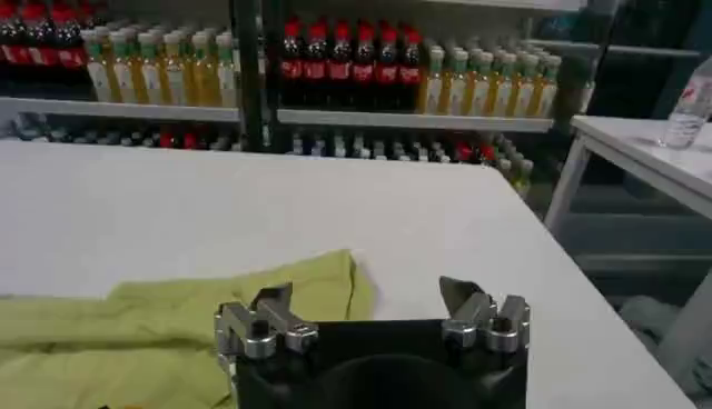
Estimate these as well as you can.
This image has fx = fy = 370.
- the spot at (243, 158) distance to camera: 62.4 centimetres
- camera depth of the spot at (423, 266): 40.9 centimetres
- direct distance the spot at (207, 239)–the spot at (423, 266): 24.8 centimetres
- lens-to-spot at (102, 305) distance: 32.7 centimetres
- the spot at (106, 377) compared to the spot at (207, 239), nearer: The spot at (106, 377)
